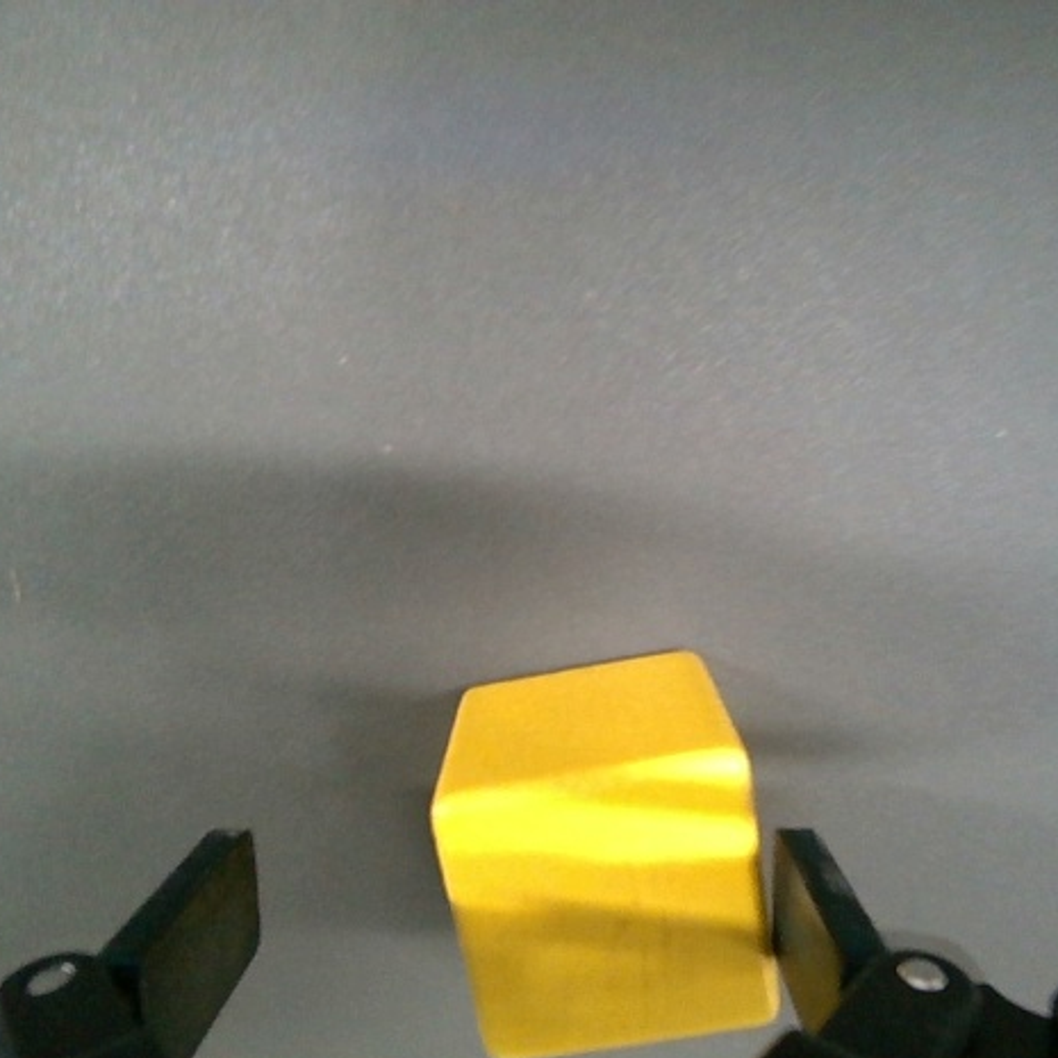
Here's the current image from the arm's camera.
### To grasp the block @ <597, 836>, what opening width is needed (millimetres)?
approx. 47 millimetres

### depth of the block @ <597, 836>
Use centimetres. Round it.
approx. 13 centimetres

